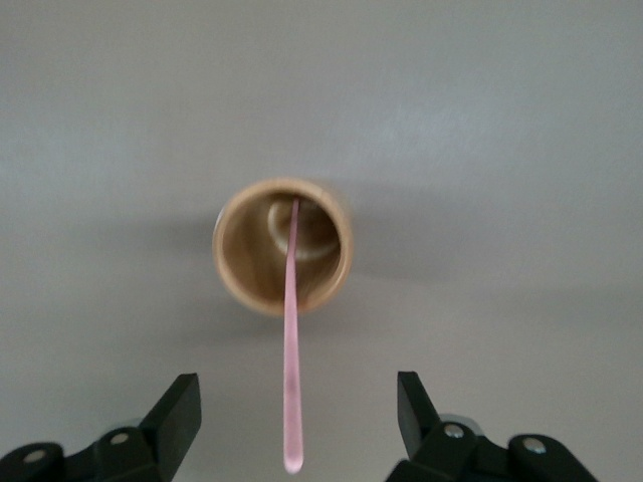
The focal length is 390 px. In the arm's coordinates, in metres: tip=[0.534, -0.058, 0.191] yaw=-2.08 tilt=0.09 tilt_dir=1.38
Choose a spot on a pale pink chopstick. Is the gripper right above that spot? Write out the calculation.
Pale pink chopstick: at (293, 434)
Spot straight below the gripper: (328, 278)
Gap right in the picture: about -0.003 m
Gap up in the picture: about -0.026 m
Picture right, in the arm's axes = (cos(yaw), sin(yaw)) = (cos(-2.08), sin(-2.08)) = (-0.487, -0.873)
Picture up, in the arm's axes = (-sin(yaw), cos(yaw)) = (0.873, -0.487)
Move = gap right * picture right + gap up * picture up = -0.003 * (-0.487, -0.873) + (-0.026) * (0.873, -0.487) = (-0.021, 0.015) m
Goal = tip + move = (0.534, -0.058) + (-0.021, 0.015) = (0.513, -0.043) m
Length of the move = sqrt((-0.021)^2 + 0.015^2) = 0.026 m
Lined up (within 0.02 m)? 0.026 >= 0.02, so no
